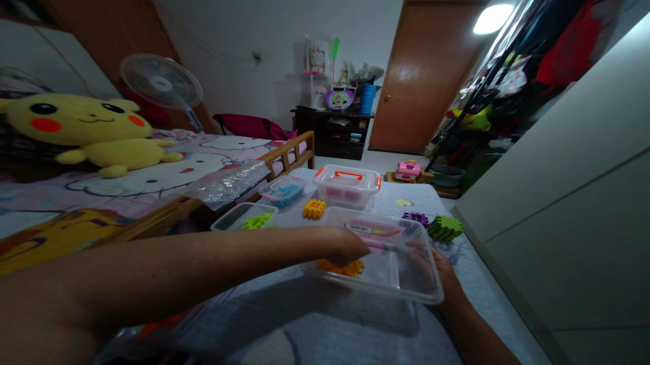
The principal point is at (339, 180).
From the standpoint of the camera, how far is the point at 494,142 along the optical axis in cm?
122.0

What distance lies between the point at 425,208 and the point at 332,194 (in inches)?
12.30

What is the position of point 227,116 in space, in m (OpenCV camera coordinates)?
(-0.879, -0.667, 1.244)

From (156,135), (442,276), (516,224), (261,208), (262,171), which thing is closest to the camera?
(442,276)

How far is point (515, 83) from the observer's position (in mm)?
1091

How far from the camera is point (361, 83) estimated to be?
5.552ft

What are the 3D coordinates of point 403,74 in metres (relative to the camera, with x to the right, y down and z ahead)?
(0.751, -1.620, 1.809)

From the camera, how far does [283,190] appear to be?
473mm

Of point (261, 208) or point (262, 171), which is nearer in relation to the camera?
point (261, 208)

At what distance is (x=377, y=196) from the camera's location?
1.855 feet

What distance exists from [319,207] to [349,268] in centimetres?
19.3

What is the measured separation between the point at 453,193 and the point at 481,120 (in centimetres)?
89.5

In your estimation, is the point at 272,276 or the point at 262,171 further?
the point at 262,171

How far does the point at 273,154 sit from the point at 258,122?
2.427ft

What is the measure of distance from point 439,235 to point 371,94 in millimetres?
1809

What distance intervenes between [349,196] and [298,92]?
2.068 metres

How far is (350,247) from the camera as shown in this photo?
22.1 cm

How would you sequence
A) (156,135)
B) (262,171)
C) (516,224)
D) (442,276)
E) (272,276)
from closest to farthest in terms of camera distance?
1. (442,276)
2. (272,276)
3. (262,171)
4. (516,224)
5. (156,135)

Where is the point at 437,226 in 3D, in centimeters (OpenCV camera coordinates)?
(24.8, 15.6, 39.5)

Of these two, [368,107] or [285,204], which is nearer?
[285,204]

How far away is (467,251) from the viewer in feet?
1.279

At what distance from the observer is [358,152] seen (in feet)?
6.772

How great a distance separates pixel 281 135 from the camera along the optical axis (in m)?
1.297
